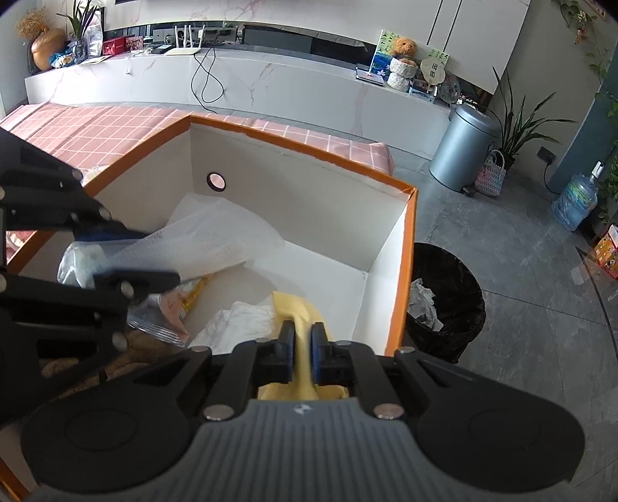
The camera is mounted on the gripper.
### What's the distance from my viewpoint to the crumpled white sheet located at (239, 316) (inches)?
Estimated at 6.6 inches.

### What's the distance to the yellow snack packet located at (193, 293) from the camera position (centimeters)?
23.5 centimeters from the camera.

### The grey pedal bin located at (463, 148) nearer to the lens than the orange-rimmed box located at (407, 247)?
No

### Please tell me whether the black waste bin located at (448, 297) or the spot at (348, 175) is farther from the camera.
The black waste bin located at (448, 297) sits farther back.

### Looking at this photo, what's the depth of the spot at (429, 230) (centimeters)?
Somewhere near 104.5 centimeters.

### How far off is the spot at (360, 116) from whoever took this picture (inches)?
I'd estimate 51.9 inches.

